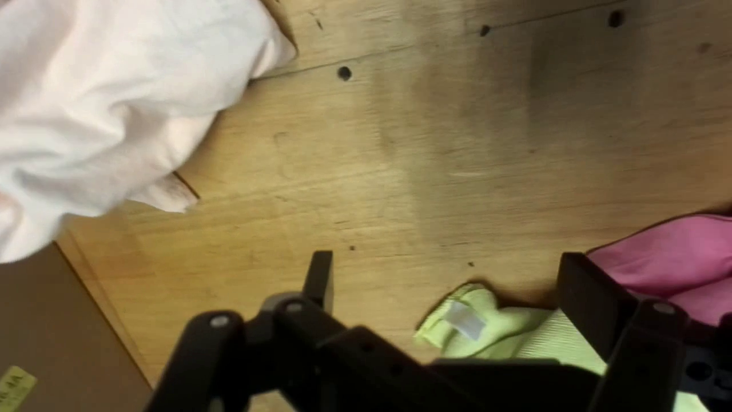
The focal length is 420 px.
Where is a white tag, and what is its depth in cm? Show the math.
Position in the image: (461, 316)
Opposite edges: (448, 310), (482, 330)
Apparent size = sqrt((482 - 448)^2 + (330 - 310)^2) = 39 px
Real size ≈ 2.8 cm
Depth = focal length * real size / apparent size = 420 * 2.8 / 39 = 30.2 cm
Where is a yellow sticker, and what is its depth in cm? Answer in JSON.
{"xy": [19, 381], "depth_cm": 34.4}
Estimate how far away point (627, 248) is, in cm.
28.1
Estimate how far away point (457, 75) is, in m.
0.258
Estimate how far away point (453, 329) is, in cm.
33.5
